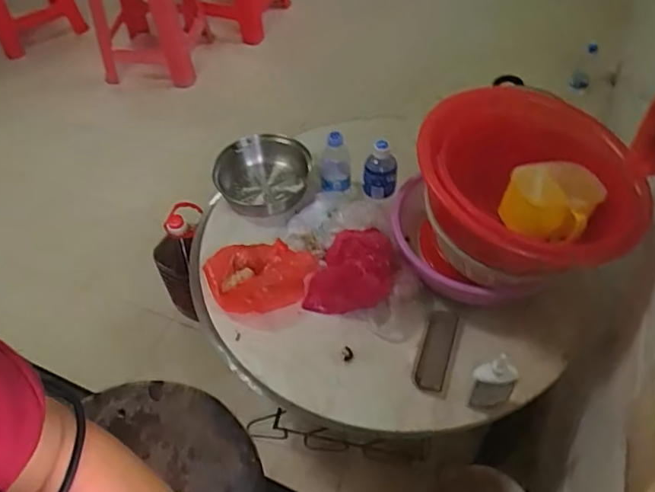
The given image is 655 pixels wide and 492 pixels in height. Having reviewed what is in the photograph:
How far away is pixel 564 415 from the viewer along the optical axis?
50.75 inches

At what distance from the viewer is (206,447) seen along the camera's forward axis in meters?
0.878

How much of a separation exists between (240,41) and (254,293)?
5.552ft

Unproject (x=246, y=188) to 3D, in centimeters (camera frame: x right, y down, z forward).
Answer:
(-19.1, -13.5, 132.3)

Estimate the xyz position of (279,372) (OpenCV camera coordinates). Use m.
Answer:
(-0.085, 0.223, 0.998)

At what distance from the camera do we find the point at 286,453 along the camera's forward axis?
4.543 feet

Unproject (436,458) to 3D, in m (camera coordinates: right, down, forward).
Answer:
(0.232, 0.455, 1.231)

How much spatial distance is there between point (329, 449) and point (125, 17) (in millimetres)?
1854

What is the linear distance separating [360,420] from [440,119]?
0.514m

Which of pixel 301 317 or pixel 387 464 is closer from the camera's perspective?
pixel 301 317

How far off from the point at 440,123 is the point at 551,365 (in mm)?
451

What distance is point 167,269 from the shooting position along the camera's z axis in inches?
54.99

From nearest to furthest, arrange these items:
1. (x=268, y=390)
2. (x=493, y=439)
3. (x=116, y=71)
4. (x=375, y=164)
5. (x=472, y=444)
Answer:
(x=268, y=390), (x=375, y=164), (x=472, y=444), (x=493, y=439), (x=116, y=71)

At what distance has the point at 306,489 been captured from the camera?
135.7 centimetres

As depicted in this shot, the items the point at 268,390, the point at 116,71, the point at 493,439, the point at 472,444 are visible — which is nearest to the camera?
the point at 268,390

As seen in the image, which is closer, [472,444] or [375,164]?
[375,164]

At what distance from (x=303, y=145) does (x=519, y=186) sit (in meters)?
0.523

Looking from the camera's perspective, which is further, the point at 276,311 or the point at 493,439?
the point at 493,439

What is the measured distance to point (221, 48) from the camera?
2.363 meters

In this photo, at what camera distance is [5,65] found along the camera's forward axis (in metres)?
2.153

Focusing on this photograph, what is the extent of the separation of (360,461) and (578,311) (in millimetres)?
593

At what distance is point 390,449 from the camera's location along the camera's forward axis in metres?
1.290

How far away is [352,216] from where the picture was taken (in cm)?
113.1
